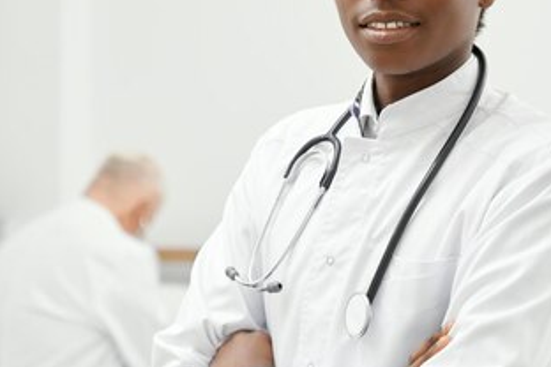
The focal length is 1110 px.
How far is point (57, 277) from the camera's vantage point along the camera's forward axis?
2266 millimetres

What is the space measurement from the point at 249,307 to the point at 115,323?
1246mm

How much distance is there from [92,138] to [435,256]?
89.7 inches

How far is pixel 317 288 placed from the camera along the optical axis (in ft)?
3.35

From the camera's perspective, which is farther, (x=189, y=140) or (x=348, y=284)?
(x=189, y=140)

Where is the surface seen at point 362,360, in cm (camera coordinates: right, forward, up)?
(8, 98, -15)

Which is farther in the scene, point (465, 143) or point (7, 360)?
point (7, 360)

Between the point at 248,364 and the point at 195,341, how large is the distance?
9 centimetres

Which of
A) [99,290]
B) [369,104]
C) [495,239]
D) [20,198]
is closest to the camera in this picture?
[495,239]

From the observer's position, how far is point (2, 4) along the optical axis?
319 centimetres

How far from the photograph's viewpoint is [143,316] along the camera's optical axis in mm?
2306

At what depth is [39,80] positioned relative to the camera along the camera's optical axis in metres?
3.14

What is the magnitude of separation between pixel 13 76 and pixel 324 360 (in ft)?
7.80

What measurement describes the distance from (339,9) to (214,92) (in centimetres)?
166

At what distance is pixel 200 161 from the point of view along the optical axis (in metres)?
2.73

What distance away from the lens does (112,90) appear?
3005 millimetres

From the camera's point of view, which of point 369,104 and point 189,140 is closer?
point 369,104

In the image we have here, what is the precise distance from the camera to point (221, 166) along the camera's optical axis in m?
2.67

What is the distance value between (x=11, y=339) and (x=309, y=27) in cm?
88

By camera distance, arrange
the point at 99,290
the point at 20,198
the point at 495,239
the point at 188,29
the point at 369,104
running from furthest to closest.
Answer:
the point at 20,198
the point at 188,29
the point at 99,290
the point at 369,104
the point at 495,239

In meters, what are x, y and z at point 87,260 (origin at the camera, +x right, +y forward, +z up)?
(-0.39, 2.28, -0.16)

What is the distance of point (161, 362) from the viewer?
1111mm

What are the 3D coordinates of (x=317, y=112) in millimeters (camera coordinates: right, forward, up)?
(44, 1179, 76)
